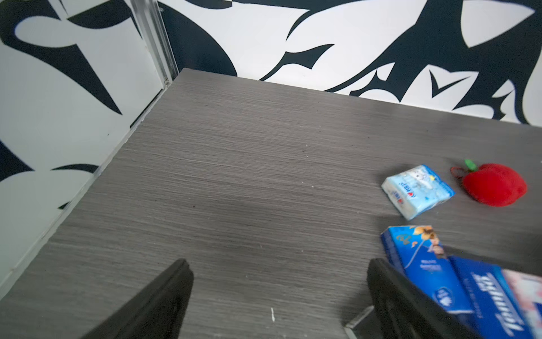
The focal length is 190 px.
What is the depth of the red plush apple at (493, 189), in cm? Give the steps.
Physical span ≈ 5.8 cm
Edges: (491, 205), (498, 164)
Span in the image = sqrt((498 - 491)^2 + (205 - 164)^2) = 42 px
Depth = focal length * physical span / span in the image = 190 * 5.8 / 42 = 26.2 cm
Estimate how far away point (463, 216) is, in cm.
25.8
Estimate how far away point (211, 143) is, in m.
0.301
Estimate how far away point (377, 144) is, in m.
0.333
